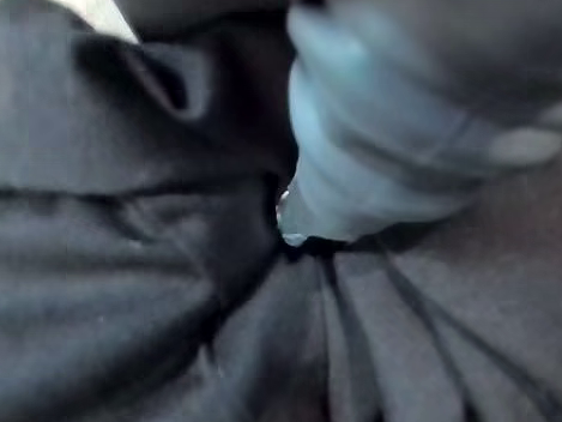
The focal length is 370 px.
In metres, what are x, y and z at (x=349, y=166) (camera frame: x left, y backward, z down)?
(-0.011, -0.061, -0.007)

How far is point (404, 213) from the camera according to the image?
2.56 inches

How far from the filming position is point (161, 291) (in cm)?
8.6

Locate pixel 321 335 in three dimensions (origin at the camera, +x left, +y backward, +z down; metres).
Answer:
(-0.010, -0.088, 0.030)

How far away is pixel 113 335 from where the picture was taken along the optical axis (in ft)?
0.27

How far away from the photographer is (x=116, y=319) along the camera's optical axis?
86 mm

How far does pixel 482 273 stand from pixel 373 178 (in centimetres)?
4.1

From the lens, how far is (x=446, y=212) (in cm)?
6.4

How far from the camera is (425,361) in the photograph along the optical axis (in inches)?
3.19

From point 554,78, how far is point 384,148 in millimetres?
22

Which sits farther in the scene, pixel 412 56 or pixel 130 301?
pixel 130 301

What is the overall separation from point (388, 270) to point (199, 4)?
0.07m

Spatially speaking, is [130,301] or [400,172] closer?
[400,172]

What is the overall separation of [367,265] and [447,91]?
0.05 metres

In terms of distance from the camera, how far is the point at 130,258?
0.09 m

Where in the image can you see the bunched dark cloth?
[94,276]

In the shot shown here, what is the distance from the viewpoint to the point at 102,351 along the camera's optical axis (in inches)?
3.22
